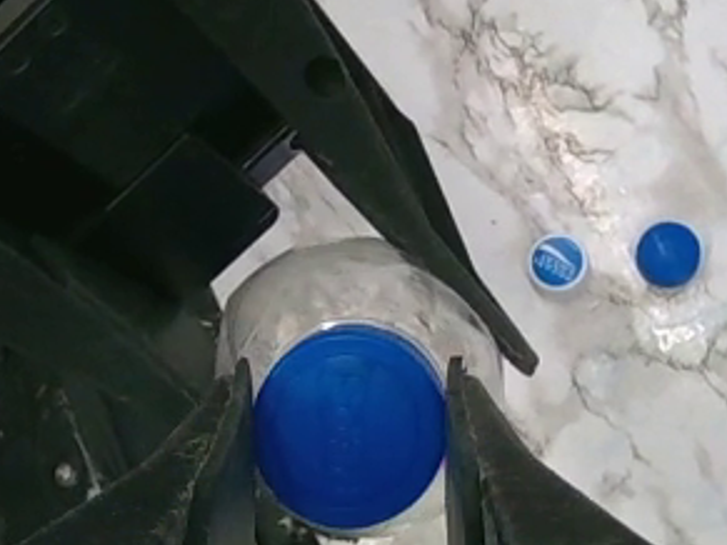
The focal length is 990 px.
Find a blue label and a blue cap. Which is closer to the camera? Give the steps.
Blue label: at (558, 258), depth: about 47.2 cm
Blue cap: at (353, 398), depth: about 14.3 cm
Compare the depths: 14.3 < 47.2
Closer to the camera: blue cap
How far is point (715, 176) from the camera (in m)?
0.480
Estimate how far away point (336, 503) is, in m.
0.143
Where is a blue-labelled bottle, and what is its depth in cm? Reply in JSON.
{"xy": [348, 333], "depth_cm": 14.6}
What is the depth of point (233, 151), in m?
0.244
